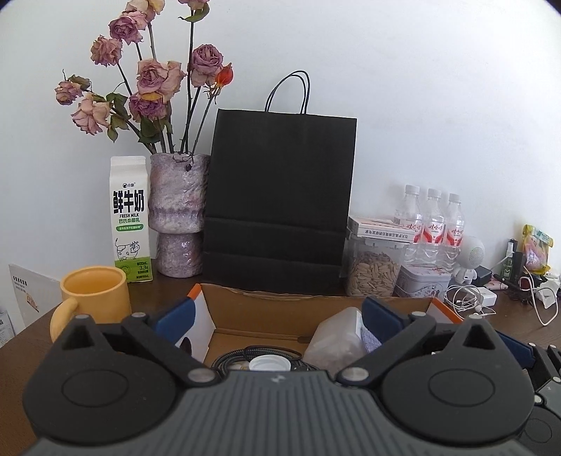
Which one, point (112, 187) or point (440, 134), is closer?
point (112, 187)

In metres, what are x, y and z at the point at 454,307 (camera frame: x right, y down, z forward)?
(0.349, 0.145, 0.420)

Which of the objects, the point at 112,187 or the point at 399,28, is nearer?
the point at 112,187

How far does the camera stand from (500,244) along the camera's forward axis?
0.56 meters

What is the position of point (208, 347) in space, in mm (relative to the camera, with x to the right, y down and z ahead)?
(-86, 137, 291)

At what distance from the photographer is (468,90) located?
0.48 metres

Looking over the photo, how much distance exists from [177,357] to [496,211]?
2.614 ft

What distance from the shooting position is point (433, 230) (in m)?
0.51

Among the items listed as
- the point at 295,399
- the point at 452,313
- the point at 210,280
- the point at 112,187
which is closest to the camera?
the point at 295,399

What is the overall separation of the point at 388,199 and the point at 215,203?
371 mm

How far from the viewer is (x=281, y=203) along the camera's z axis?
450mm

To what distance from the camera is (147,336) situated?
0.248ft

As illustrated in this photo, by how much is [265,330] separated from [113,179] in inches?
13.79

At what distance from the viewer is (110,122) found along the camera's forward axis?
364 millimetres

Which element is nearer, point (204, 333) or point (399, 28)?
point (204, 333)

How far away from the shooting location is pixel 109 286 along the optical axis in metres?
0.30

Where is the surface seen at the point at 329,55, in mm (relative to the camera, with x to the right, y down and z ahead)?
(115, -405, 486)

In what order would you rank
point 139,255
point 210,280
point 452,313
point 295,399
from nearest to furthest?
point 295,399 < point 452,313 < point 139,255 < point 210,280

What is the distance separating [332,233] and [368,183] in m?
0.18

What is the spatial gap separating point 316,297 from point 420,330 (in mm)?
242

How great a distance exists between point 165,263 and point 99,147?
38.2 centimetres

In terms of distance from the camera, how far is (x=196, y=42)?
483mm

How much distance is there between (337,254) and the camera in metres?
0.46
